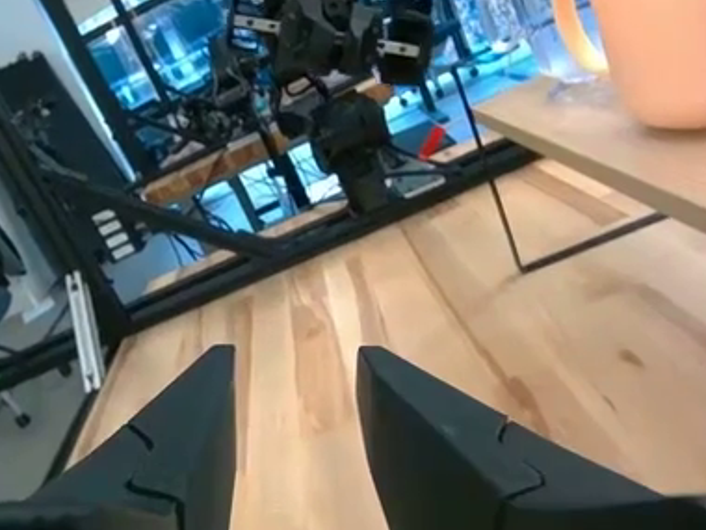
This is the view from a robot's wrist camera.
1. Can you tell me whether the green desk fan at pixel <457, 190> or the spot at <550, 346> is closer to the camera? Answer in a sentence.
I can't spot any green desk fan.
2. How far back from the spot at <281, 443> is the tabletop at pixel <311, 337> along the optical axis? Answer in a sentence.
Compared with the spot at <281, 443>, the tabletop at pixel <311, 337> is farther from the lens by 12.2 centimetres.
